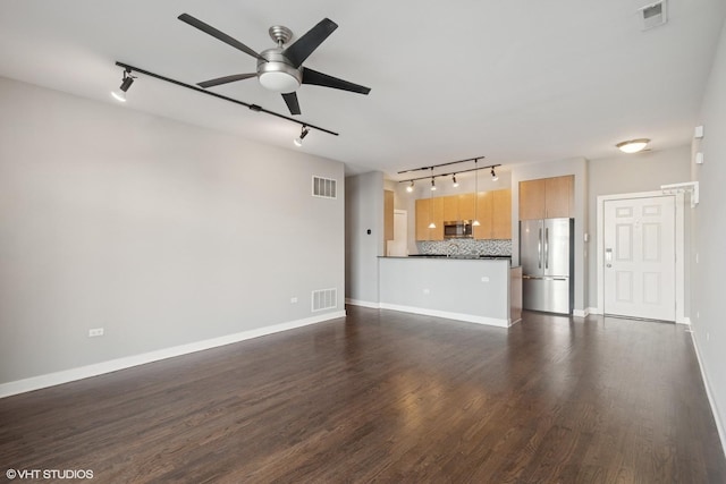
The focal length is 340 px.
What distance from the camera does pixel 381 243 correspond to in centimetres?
739

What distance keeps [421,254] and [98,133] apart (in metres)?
7.45

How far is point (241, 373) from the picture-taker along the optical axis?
3.62 metres

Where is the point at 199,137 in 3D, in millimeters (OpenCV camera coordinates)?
(-2168, -1381, 4465)

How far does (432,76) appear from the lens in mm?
3152

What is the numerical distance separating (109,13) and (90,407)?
3103mm

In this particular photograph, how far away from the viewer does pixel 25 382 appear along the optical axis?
10.5 ft

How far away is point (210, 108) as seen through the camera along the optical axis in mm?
3889

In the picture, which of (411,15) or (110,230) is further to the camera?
(110,230)

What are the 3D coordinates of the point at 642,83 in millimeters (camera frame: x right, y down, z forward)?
(2727, -1549, 3291)

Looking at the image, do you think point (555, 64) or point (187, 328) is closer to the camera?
point (555, 64)

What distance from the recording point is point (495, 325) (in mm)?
5578

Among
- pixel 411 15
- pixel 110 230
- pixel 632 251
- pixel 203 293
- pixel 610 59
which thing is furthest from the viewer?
pixel 632 251

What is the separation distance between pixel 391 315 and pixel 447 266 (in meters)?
1.40

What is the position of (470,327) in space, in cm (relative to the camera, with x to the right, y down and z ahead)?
(176, 140, 555)

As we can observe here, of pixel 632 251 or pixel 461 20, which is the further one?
pixel 632 251

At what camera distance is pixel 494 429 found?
2482 millimetres

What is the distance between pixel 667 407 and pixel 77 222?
19.0 ft

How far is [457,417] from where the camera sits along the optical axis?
8.68ft

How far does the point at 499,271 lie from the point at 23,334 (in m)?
6.05

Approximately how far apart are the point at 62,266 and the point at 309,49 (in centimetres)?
333

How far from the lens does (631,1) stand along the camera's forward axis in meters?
2.19

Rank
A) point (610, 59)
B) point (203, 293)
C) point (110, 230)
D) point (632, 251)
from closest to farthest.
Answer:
point (610, 59) < point (110, 230) < point (203, 293) < point (632, 251)
